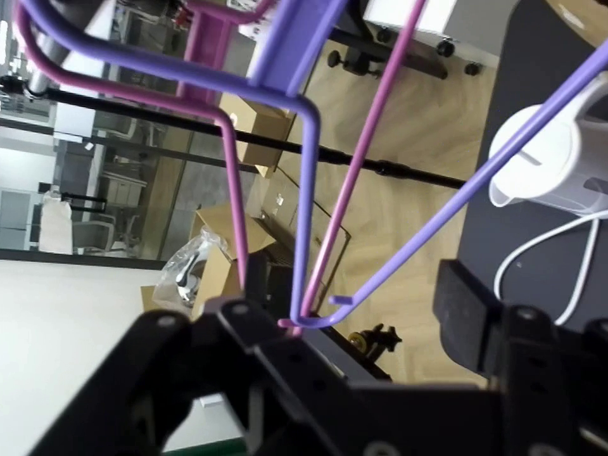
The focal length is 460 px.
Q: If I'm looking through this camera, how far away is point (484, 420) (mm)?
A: 90 millimetres.
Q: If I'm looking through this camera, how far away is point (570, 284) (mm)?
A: 747 millimetres.
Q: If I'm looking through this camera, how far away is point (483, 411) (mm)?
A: 92 millimetres.
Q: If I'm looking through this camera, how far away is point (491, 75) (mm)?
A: 1849 millimetres.
